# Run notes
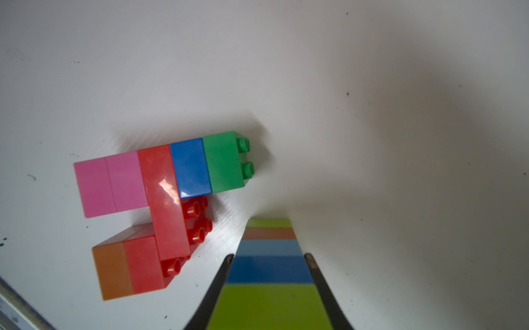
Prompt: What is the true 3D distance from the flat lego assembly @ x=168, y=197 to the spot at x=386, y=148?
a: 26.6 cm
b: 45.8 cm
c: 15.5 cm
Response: c

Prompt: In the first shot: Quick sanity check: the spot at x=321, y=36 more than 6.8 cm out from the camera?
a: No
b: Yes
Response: b

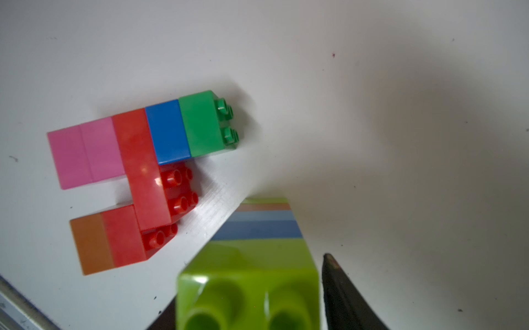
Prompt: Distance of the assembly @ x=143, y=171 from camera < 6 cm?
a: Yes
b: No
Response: b

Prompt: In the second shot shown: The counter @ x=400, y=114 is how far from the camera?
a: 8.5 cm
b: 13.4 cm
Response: b

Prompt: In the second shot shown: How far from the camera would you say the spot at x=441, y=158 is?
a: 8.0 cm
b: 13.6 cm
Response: b

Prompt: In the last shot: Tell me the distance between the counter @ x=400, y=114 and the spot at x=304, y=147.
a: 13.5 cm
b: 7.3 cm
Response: b

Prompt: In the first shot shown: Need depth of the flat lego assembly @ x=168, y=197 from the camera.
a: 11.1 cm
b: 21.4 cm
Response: a

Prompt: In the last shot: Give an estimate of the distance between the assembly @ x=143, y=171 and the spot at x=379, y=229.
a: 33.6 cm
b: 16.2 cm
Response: b

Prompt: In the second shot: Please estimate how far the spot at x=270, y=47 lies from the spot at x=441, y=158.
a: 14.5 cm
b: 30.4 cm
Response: a

